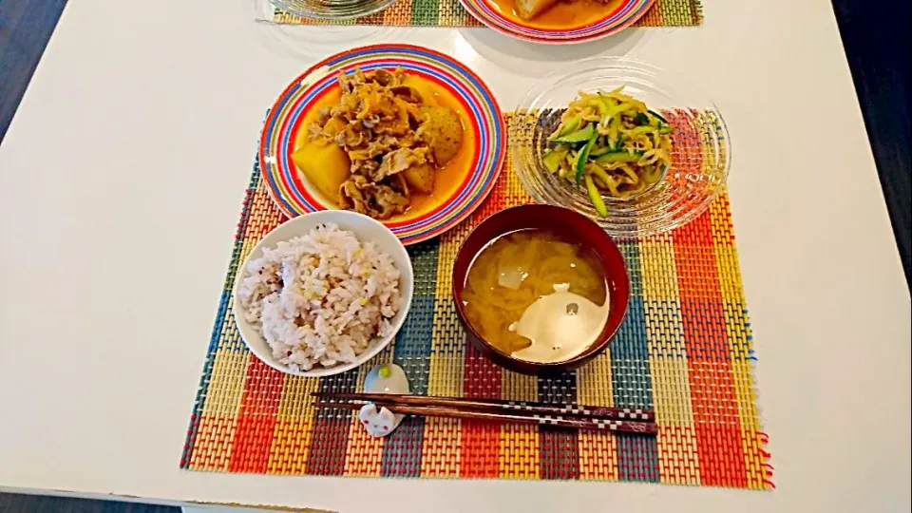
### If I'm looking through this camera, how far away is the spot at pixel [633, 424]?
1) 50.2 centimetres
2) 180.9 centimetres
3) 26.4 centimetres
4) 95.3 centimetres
1

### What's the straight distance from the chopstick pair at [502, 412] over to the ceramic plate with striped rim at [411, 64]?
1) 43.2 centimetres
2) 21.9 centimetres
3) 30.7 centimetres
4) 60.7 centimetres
3

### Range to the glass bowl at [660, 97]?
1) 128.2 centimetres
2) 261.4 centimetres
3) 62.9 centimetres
3

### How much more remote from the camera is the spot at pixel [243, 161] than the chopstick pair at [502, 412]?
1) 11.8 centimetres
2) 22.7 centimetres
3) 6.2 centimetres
1

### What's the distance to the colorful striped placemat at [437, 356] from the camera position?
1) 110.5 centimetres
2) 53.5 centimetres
2

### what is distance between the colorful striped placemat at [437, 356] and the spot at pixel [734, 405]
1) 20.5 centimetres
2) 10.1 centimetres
1

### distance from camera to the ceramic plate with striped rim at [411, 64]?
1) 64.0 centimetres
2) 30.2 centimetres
1

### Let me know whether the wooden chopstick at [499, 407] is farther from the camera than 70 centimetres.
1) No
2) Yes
1

